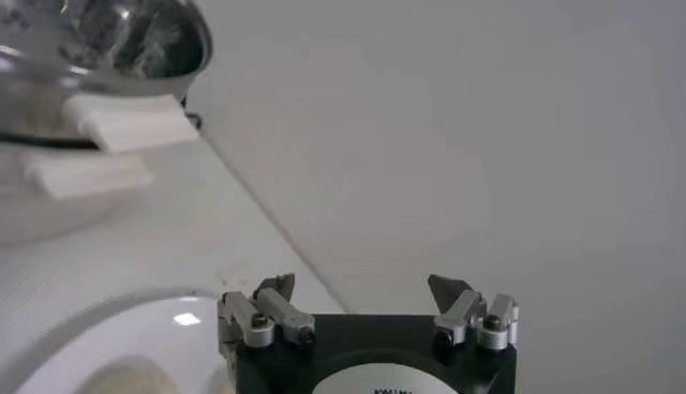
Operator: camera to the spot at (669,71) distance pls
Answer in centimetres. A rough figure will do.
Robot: approximately 33 centimetres
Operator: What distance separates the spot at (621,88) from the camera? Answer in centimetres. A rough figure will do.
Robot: approximately 35 centimetres
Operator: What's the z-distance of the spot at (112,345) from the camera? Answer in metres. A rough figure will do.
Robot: approximately 0.31 metres
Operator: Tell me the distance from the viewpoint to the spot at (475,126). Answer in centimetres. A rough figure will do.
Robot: approximately 42 centimetres
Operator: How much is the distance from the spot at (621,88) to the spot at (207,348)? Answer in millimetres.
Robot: approximately 505 millimetres
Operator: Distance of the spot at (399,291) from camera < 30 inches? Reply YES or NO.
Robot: YES
